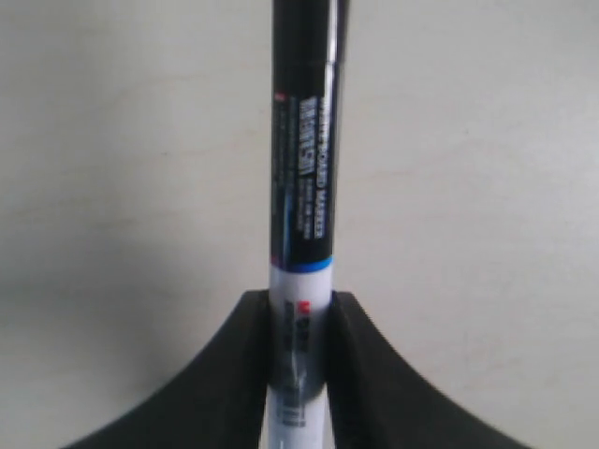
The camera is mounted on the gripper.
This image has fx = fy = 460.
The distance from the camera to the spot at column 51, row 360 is 14.0 cm.
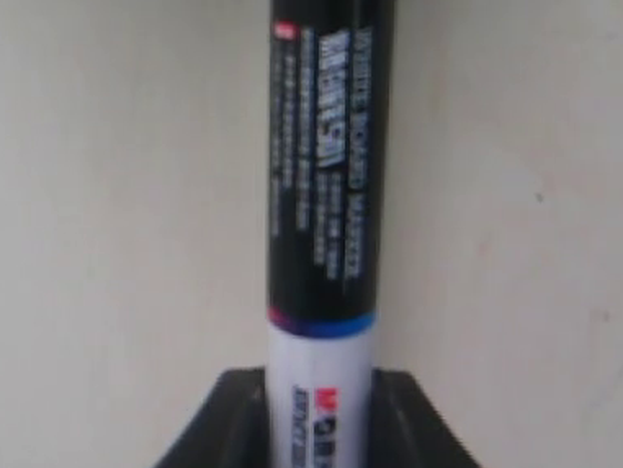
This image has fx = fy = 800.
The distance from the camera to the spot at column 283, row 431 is 10.1 cm.
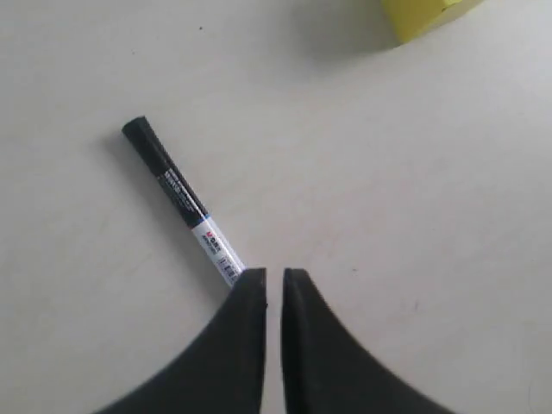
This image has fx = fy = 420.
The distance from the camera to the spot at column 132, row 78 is 27.1 cm.
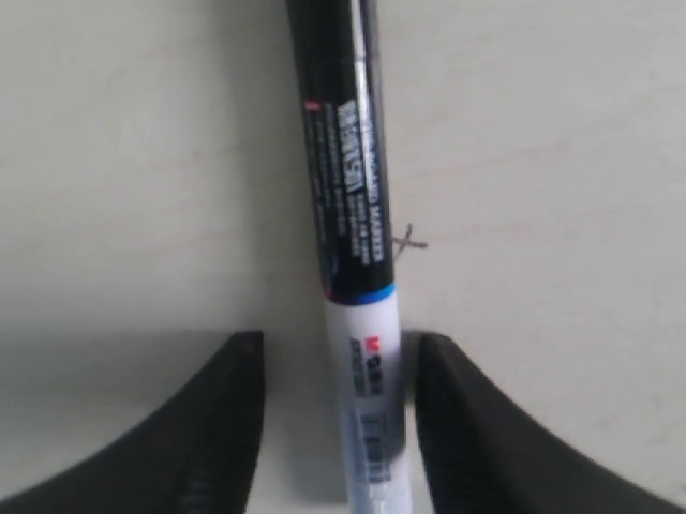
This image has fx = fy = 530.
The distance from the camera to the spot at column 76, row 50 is 9.4 cm.
